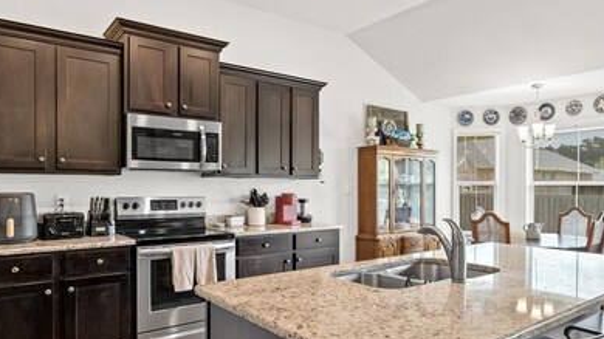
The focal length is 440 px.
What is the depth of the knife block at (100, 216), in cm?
328.3
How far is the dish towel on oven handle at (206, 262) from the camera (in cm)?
324.0
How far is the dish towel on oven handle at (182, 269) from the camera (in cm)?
314.1
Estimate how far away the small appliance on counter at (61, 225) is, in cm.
304.1
